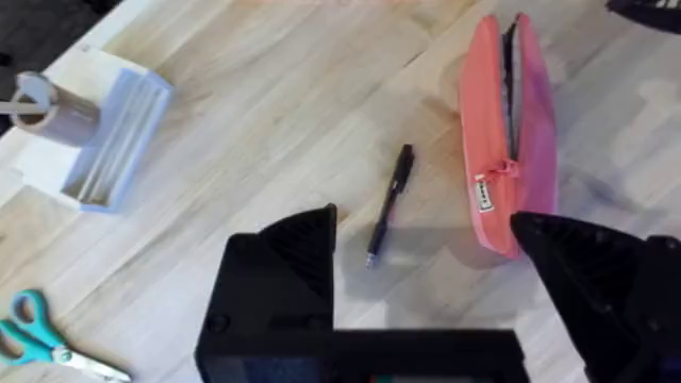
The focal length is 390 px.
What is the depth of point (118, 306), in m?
0.465
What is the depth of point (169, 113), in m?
0.502
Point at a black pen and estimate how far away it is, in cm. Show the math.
Pixel: (391, 205)
Edge pixels: (370, 267), (410, 145)
Size in pixels = √((410 − 370)² + (267 − 145)²) = 128 px
Actual size ≈ 14.2 cm
Depth = focal length × actual size ÷ size in pixels = 390 × 14.2 ÷ 128 = 43.3 cm
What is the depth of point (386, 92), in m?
0.457
